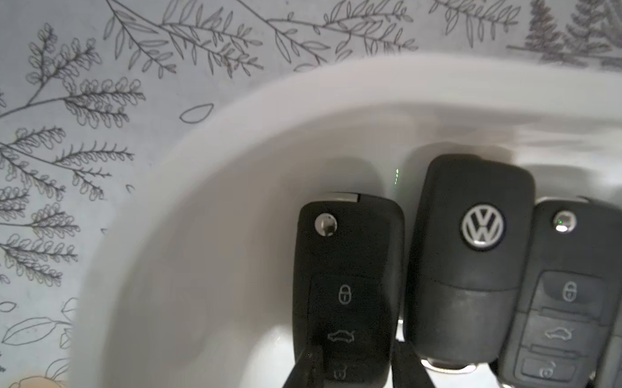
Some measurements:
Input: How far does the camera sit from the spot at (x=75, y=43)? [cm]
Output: 10.6 cm, roughly.
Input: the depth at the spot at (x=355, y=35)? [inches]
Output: About 3.8 in.
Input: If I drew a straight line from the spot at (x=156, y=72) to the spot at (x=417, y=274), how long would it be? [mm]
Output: Somewhere around 103 mm.
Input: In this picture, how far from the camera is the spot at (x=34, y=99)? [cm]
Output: 11.1 cm, roughly.
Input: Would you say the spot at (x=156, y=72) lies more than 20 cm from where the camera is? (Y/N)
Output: N.
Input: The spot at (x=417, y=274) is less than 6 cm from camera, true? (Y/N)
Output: N.
